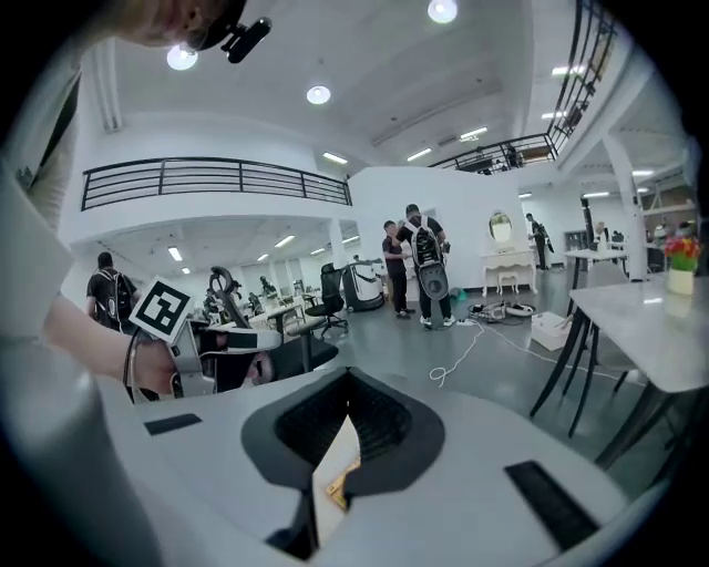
Q: How much distance separates the camera from the spot at (222, 344)?
A: 0.18m
Q: When you look at this photo, can you tell me which of the two, the spot at (373, 156) or the spot at (420, 232), is positioned farther away from the camera that took it?
A: The spot at (373, 156)
Q: i need the depth for the spot at (342, 330)
A: 2.68m
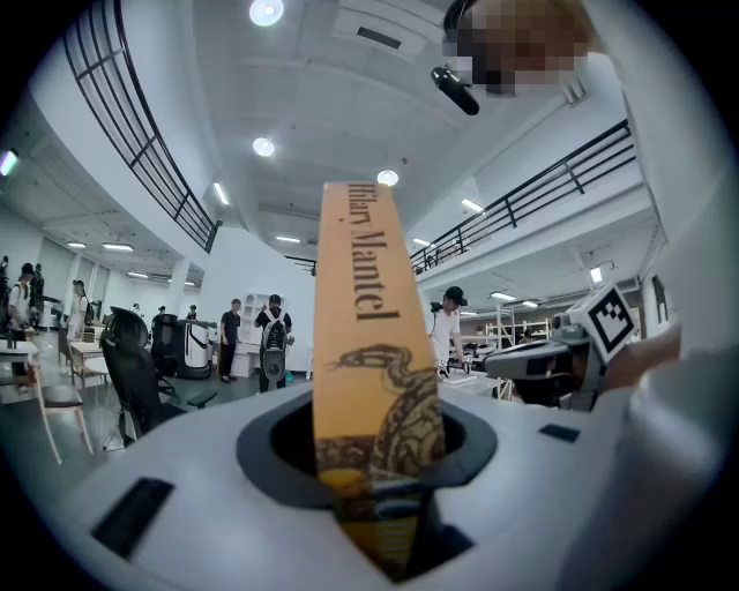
Q: How much distance separates the camera from the spot at (498, 272)?
A: 2.92m
Q: When you look at this photo, can you tell me which of the two, the spot at (240, 261) or the spot at (415, 180), is positioned farther away from the camera that took it?
A: The spot at (415, 180)
Q: i need the depth for the spot at (277, 336)
A: 2.30m
